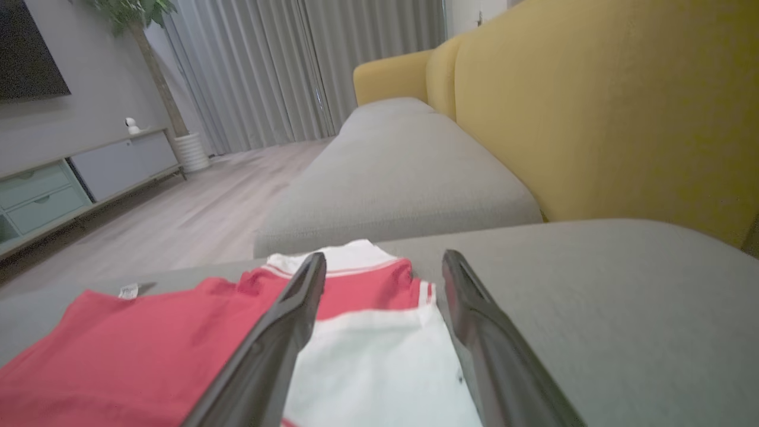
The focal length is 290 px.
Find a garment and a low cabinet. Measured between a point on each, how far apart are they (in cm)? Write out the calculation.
Garment: at (147, 343), depth ≈ 24.9 cm
Low cabinet: at (89, 172), depth ≈ 183.5 cm
Gap in the image plane ≈ 177.0 cm
Depth gap = 183.5 - 24.9 = 158.6 cm
Distance = √(gap in the image plane² + depth gap²) = √(177.0² + 158.6²) = 237.7 cm
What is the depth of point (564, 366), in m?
0.184
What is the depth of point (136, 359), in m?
0.235
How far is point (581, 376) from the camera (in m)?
0.176
